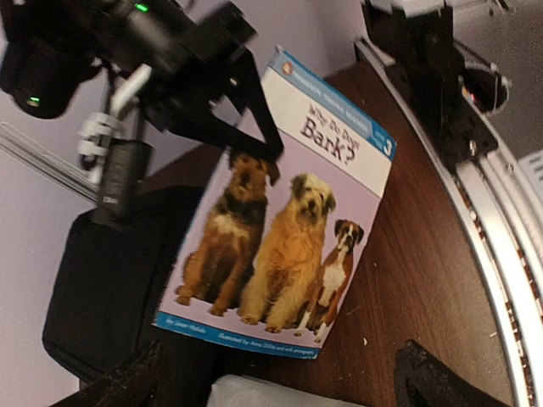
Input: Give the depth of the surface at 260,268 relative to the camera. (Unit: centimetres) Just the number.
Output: 20.4
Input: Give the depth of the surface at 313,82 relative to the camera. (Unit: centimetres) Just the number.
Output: 21.8
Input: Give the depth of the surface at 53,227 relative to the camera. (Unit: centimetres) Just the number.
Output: 54.0
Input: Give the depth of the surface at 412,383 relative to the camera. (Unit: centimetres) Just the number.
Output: 7.6
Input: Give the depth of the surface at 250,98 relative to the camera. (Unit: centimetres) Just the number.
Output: 18.1
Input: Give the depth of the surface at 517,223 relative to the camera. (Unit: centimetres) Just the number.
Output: 20.7
